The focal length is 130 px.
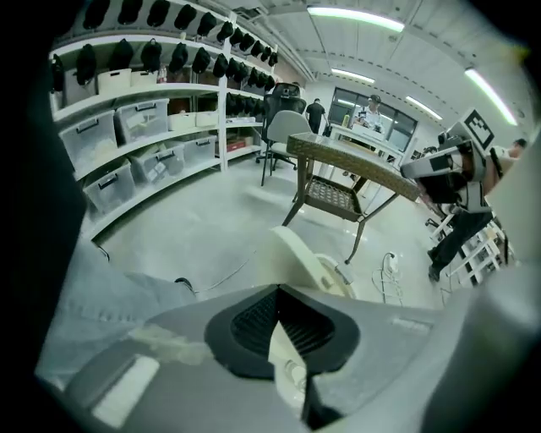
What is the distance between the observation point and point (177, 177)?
105.1cm

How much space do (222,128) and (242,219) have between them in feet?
3.686

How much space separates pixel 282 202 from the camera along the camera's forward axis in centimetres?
123.3

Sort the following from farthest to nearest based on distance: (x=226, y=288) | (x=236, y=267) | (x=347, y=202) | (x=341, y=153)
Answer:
(x=347, y=202), (x=236, y=267), (x=226, y=288), (x=341, y=153)

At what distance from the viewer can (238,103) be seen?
3.870ft

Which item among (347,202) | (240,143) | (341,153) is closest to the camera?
(341,153)

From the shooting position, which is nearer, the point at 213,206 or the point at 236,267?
the point at 236,267

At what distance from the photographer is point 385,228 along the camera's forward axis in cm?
115.6

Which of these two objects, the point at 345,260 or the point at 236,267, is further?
the point at 345,260

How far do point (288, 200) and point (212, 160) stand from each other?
3.421 ft

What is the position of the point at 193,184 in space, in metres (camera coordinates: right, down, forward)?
(-0.888, -0.401, 1.272)

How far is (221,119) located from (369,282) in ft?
6.691

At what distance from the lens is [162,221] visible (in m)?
0.858

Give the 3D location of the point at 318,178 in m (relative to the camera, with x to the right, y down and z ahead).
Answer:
(0.361, -0.329, 0.949)

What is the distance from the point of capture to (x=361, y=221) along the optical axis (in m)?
0.644

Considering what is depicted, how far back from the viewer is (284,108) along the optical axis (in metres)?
1.222

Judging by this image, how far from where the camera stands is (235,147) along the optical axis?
174.3 centimetres

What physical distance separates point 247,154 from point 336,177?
1.627 m

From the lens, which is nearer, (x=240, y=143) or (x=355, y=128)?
(x=355, y=128)

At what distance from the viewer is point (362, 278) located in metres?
0.729

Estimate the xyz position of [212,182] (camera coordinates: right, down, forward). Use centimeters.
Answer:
(-68.4, -43.8, 135.2)

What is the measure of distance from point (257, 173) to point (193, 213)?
0.973 m

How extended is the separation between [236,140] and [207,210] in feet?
4.590
